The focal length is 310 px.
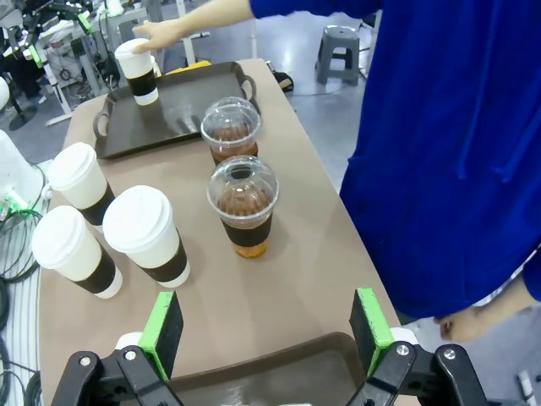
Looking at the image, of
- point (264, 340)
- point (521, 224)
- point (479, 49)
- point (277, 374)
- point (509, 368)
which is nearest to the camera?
point (479, 49)

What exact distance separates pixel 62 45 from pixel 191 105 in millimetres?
2576

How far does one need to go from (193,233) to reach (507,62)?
510 millimetres

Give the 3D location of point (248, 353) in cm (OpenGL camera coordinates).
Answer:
(-3.2, -20.0, -40.1)

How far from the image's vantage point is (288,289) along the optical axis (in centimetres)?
45.6

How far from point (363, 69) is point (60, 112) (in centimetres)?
269.1

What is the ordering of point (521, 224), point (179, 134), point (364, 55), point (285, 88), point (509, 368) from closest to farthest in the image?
point (521, 224) → point (179, 134) → point (509, 368) → point (285, 88) → point (364, 55)

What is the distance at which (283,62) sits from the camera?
2500 mm

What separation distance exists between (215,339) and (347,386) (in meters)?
0.199

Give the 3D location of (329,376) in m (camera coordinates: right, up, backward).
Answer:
(0.080, -0.228, -0.376)

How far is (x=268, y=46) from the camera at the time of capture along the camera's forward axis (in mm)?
2698

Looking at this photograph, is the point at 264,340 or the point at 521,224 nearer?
the point at 521,224

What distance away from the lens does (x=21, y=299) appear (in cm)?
57.0

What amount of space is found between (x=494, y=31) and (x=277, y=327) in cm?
45.9

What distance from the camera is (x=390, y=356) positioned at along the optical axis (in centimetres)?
8.5

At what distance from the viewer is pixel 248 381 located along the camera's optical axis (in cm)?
37.5

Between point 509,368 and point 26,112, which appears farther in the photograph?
point 26,112

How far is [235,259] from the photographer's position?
1.594 ft

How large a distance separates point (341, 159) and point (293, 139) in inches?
49.11

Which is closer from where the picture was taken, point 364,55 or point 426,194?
point 426,194

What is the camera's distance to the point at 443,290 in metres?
0.449

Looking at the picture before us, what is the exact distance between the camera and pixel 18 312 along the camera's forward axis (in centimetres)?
55.0

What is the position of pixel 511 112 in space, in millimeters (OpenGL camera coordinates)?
(250, 102, -236)
